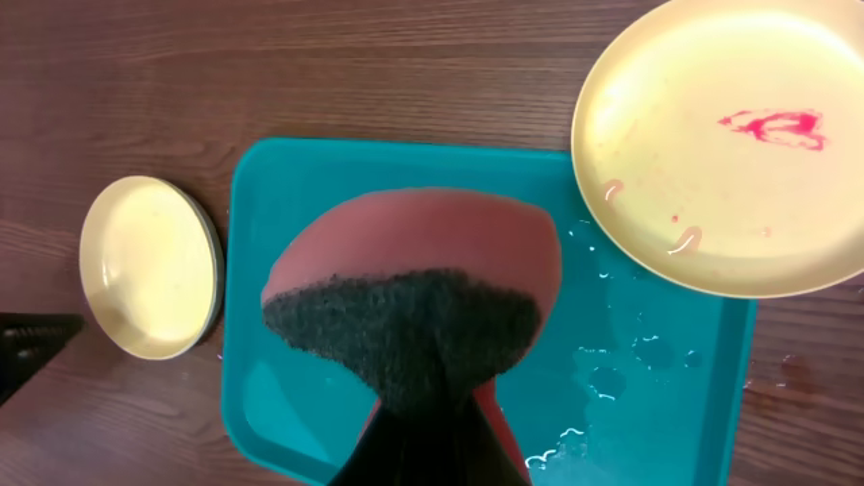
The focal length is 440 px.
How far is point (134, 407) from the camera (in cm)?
48.9
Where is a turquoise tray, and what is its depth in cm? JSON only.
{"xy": [618, 397], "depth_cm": 30.7}
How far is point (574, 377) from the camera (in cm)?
31.7
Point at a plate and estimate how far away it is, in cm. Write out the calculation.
Location: (151, 263)
Opposite edges: (151, 178), (151, 358)
Size in pixels = 358 - 178 = 180 px
True size ≈ 18.3 cm
Distance from the camera = focal length * true size / size in pixels = 440 * 18.3 / 180 = 44.7 cm
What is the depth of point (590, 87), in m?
0.28
